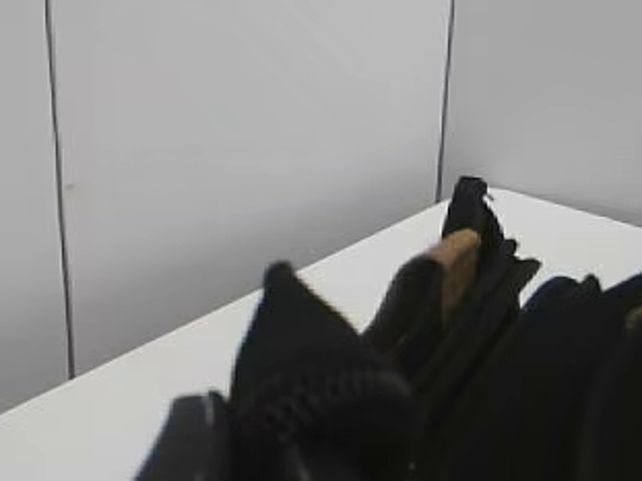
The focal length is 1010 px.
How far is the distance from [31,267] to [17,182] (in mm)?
63

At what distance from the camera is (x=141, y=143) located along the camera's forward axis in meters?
0.727

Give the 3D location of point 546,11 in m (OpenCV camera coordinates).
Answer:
(0.201, -0.207, 0.930)

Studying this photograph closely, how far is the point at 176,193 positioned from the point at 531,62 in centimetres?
37.7

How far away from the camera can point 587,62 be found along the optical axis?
0.917 m

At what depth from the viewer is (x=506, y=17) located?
95.6 cm

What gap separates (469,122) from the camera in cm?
102.1

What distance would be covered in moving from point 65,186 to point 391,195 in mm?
406

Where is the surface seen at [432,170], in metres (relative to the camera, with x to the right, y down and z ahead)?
(0.114, -0.073, 1.055)

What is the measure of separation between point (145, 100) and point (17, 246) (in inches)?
5.57

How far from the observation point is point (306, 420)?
4.06 inches

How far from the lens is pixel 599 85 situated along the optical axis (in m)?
0.917

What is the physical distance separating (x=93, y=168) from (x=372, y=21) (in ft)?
1.055

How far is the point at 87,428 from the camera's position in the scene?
21.27 inches

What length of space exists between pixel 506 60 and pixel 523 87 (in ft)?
0.098

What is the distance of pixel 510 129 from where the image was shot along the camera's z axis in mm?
992

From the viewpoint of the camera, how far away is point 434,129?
103.4 cm

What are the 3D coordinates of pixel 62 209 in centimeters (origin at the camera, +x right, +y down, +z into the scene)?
(-17.8, -2.1, 68.7)
